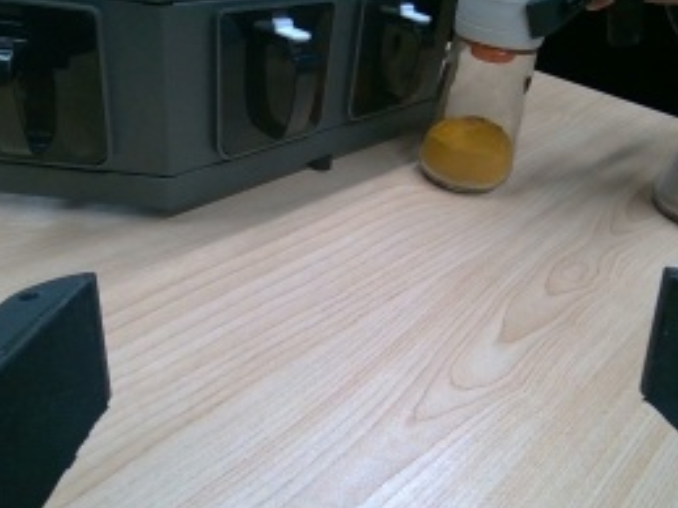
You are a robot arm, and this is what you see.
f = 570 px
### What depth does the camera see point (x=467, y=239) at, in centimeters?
39.7 cm.

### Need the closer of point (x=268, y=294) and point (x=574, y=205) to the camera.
Point (x=268, y=294).

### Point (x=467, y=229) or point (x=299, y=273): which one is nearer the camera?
Point (x=299, y=273).

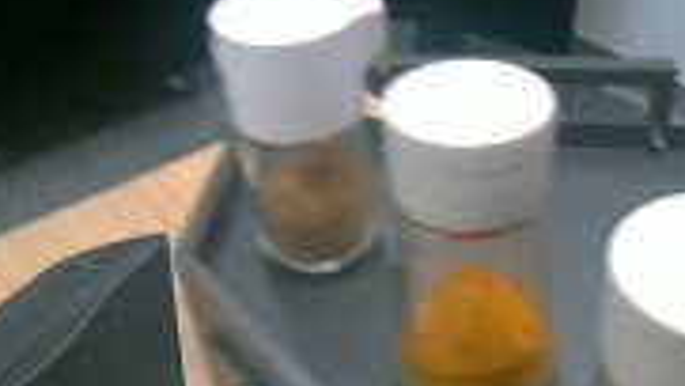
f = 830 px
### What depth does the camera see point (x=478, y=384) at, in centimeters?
32.0 cm.

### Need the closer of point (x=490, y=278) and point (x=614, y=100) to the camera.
Point (x=490, y=278).

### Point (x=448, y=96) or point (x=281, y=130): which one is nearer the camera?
Point (x=448, y=96).

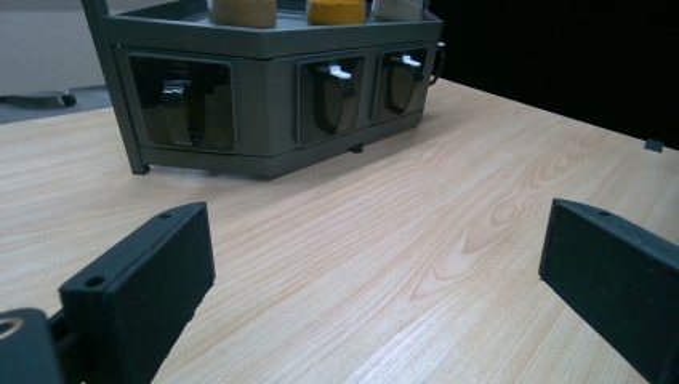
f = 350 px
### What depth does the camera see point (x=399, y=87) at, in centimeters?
45.8 cm.

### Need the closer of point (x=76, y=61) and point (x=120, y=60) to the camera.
Point (x=120, y=60).

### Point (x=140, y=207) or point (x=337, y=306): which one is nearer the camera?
Point (x=337, y=306).

